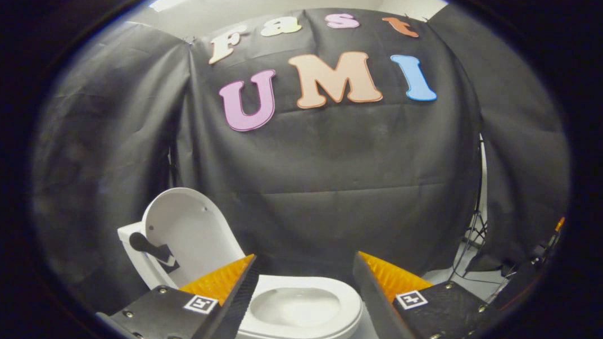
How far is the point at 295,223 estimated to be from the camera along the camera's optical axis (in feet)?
2.57

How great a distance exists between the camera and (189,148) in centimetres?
85.4

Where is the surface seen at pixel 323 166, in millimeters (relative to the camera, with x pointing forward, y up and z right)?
(758, 17, 90)

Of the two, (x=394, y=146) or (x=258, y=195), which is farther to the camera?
(x=258, y=195)

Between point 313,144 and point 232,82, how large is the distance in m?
0.62

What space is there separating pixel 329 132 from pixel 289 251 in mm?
649

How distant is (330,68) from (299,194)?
67.9 centimetres

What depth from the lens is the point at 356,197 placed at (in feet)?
2.36

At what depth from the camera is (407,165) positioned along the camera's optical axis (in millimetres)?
675

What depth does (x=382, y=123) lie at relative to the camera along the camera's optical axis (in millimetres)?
702

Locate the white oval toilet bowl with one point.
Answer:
(302, 315)

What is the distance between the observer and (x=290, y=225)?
2.593 feet

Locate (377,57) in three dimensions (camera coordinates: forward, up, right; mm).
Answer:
(682, 641, 356)

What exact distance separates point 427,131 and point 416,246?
23.61 inches

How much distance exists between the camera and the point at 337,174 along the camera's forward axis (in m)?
0.74

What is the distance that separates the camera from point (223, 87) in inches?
35.03

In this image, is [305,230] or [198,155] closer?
[305,230]

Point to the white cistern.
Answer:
(133,247)
